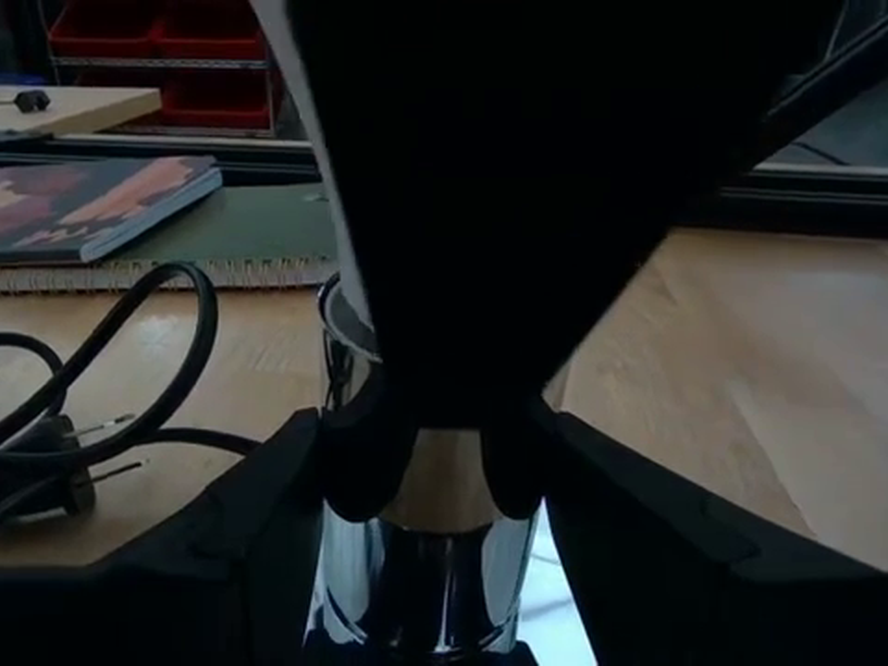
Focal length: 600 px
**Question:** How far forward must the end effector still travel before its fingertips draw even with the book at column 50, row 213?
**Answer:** Something like 8.4 inches.

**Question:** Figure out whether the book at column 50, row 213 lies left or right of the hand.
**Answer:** Left for the book at column 50, row 213.

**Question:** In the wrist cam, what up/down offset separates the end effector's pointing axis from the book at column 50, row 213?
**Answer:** Nudge it 0.4 inches up.

